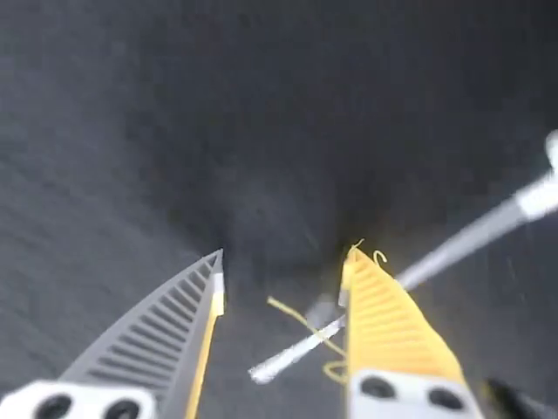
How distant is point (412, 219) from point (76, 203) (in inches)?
3.94

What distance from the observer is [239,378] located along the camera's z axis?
15.0 centimetres

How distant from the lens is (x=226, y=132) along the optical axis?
109mm

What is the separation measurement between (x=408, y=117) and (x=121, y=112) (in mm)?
77

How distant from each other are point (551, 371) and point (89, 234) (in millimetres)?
181

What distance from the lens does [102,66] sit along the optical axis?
10.1 cm

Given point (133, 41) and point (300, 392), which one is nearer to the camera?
point (133, 41)

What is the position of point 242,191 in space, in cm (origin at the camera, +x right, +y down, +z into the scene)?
(-0.8, -0.4, 11.5)

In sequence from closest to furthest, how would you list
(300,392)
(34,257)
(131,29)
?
(131,29) < (34,257) < (300,392)

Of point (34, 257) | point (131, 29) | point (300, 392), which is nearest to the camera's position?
point (131, 29)

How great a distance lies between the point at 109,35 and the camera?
9.8 centimetres

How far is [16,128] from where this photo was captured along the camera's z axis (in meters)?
0.107

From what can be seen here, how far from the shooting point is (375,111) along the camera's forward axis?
10.8 cm

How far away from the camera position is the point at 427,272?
0.132 meters

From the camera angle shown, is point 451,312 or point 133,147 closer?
point 133,147

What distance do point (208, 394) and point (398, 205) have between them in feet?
0.332

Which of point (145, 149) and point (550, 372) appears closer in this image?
point (145, 149)

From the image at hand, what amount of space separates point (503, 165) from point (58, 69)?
122 millimetres

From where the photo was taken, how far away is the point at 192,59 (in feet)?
0.333

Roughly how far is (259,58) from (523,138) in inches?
2.97

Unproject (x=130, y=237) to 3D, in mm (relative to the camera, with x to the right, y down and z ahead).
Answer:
(-42, 10, 122)

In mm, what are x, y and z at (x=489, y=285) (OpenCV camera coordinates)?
(75, 28, 135)

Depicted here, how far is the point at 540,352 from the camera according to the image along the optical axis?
15.1 centimetres
